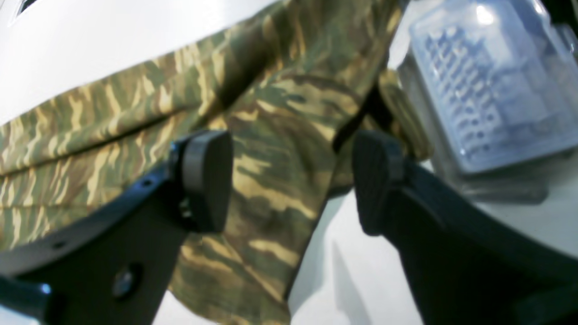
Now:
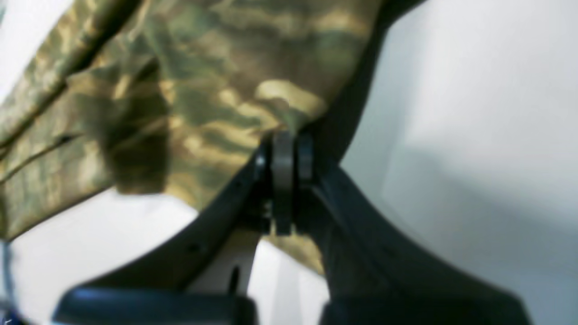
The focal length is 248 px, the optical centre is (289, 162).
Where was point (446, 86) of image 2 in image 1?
[343, 264]
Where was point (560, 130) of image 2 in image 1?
[392, 303]
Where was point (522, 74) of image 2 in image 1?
[378, 267]
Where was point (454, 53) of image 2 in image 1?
[349, 246]
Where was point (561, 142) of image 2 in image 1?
[391, 310]
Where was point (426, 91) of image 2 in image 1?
[333, 264]
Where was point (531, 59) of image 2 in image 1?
[383, 260]
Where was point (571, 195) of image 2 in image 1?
out of view
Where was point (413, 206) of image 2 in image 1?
out of view
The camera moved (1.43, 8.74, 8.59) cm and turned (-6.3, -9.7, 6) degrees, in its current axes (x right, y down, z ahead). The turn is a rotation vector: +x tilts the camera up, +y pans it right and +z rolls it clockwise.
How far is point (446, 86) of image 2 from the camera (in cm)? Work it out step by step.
Match in image 1: (343, 264)
Lens distortion: small
Without the rotation = (343, 264) rotated by (6.3, 9.7, -6) degrees = (395, 230)
Parallax in y = 230 - 86 = 144 px
Pixels from centre = 230 - 162 = 68 px
Depth = (focal length * move down - pixels from centre * move ahead) / parallax = (248 * 8.74 - 68 * 8.59) / 144 = (2167.52 - 584.12) / 144 = 1583.4 / 144 = 11.0 cm
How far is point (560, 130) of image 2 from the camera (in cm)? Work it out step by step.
Match in image 1: (392, 303)
Lens distortion: too large to triangulate
Depth by eye: about 9.2 cm
